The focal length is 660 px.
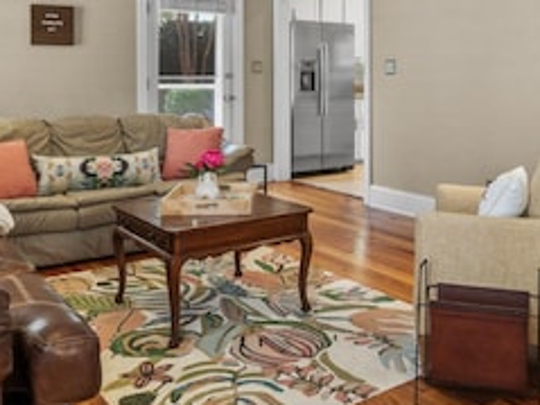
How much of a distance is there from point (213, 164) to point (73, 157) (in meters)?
1.55

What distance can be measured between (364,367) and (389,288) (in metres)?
0.99

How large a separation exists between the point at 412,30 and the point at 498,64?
0.94 meters

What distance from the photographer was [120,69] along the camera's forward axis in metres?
6.14

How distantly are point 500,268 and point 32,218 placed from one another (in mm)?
2822

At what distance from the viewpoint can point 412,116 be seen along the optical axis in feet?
17.5

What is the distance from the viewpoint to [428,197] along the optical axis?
5260 mm

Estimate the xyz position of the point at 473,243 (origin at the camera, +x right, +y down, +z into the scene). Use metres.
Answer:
(0.76, 0.15, 2.42)

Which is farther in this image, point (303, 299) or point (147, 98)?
point (147, 98)

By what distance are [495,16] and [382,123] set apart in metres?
1.50

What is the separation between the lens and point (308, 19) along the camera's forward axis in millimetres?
7457

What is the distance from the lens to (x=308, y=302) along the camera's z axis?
342 cm

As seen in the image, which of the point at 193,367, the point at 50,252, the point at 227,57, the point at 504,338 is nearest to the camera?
the point at 504,338

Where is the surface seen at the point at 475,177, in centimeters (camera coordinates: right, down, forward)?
(155, -19, 482)

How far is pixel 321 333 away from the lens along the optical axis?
3086 mm

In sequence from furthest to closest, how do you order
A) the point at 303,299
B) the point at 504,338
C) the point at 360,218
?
the point at 360,218 → the point at 303,299 → the point at 504,338

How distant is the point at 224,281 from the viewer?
12.7 feet

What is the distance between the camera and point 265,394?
8.44 ft

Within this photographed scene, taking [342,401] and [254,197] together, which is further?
[254,197]

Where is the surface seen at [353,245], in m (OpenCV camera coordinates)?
(0.59, 0.28, 4.59)

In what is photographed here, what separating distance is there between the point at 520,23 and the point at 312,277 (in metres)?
2.23

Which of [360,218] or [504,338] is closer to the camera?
[504,338]

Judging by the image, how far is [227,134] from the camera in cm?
682
